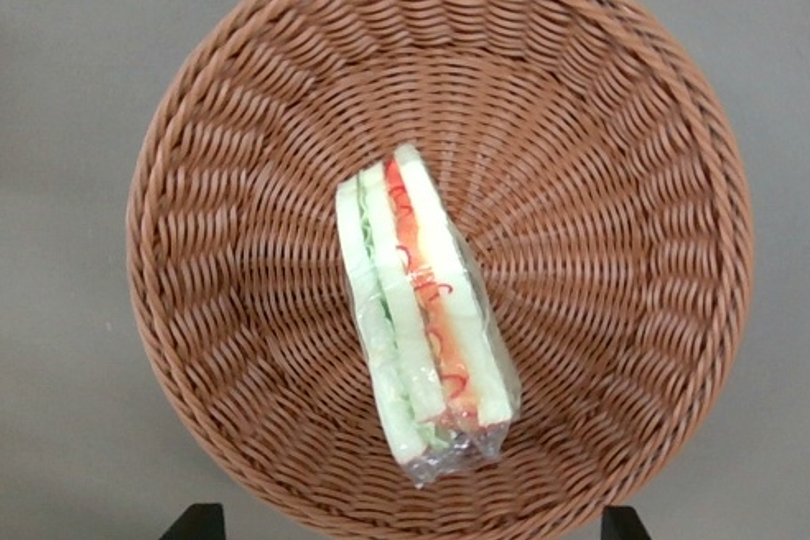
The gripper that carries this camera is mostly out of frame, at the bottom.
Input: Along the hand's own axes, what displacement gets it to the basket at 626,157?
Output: right by 9.6 cm / up by 10.3 cm / forward by 18.3 cm
